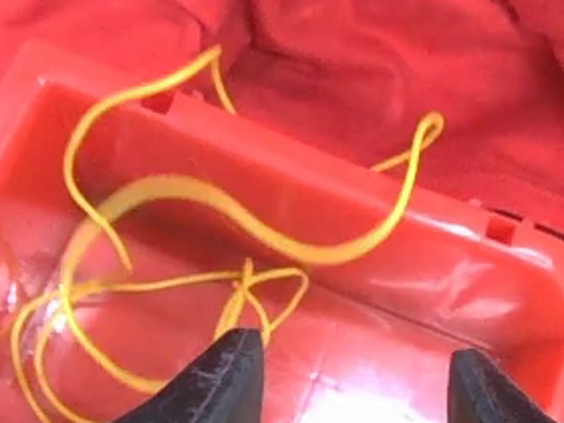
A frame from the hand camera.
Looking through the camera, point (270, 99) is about 29 centimetres away.
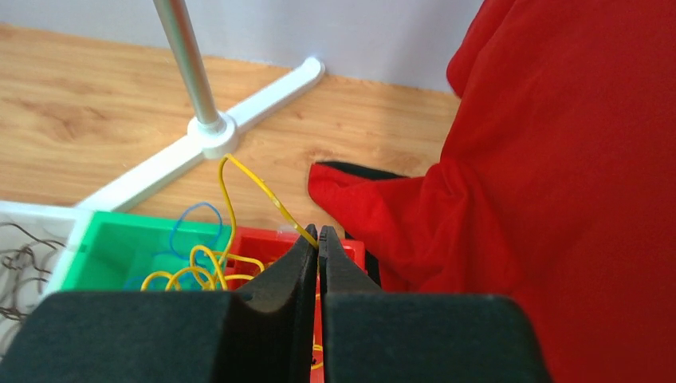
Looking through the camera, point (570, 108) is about 21 centimetres away.
